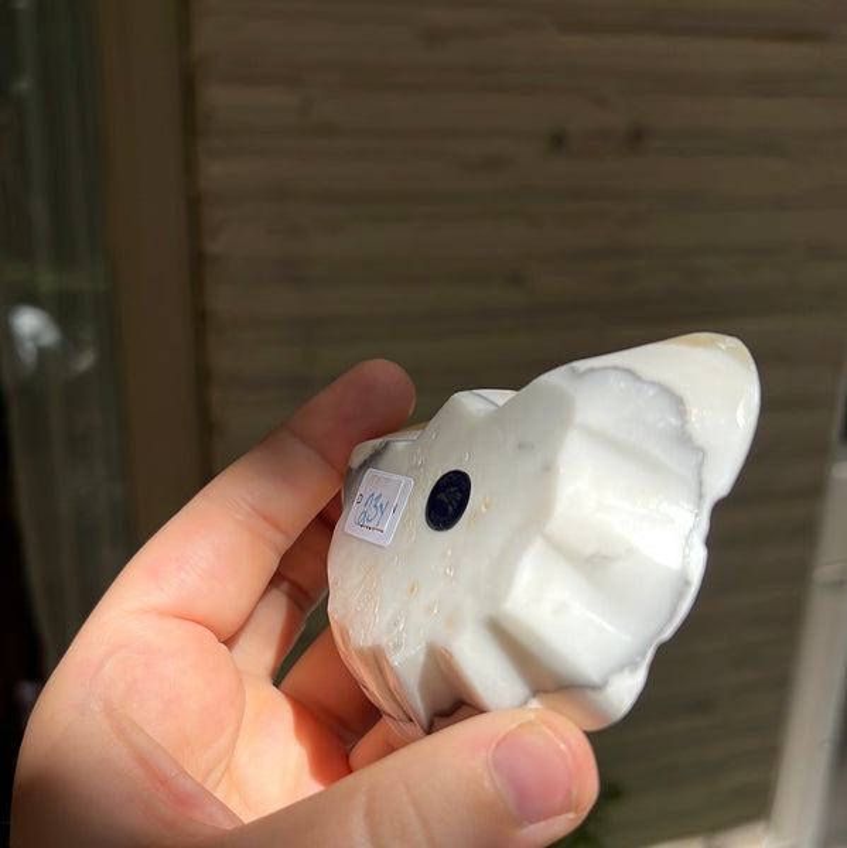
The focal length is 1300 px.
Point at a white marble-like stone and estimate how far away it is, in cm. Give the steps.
Pixel: (538, 533)
Edges: (355, 673), (754, 368)
Apparent size = √((754 − 355)² + (673 − 368)²) = 502 px
Real size ≈ 9.0 cm
Distance = focal length × real size ÷ apparent size = 1300 × 9.0 ÷ 502 = 23.3 cm
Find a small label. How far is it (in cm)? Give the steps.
Pixel: (378, 506)
Edges: (364, 539), (393, 474)
Apparent size = √((393 − 364)² + (539 − 474)²) = 71 px
Real size ≈ 1.4 cm
Distance = focal length × real size ÷ apparent size = 1300 × 1.4 ÷ 71 = 25.6 cm
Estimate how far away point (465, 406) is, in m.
0.258
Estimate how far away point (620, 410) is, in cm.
23.5
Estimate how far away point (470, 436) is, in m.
0.252
